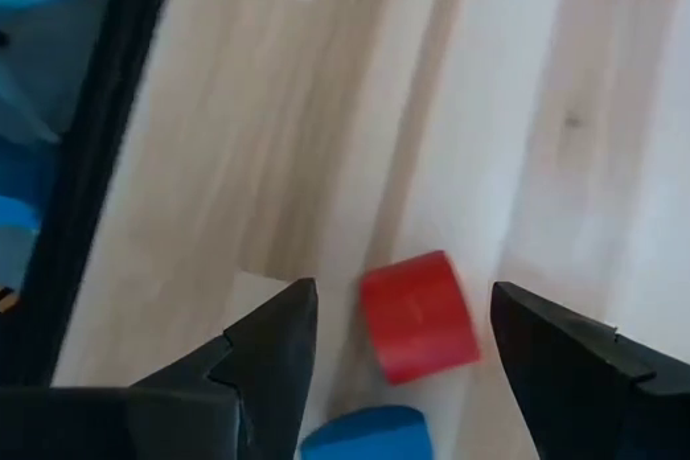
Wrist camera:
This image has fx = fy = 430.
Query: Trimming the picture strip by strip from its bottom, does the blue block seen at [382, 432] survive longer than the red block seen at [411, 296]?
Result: no
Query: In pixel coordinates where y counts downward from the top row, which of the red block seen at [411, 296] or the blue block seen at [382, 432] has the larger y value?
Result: the blue block
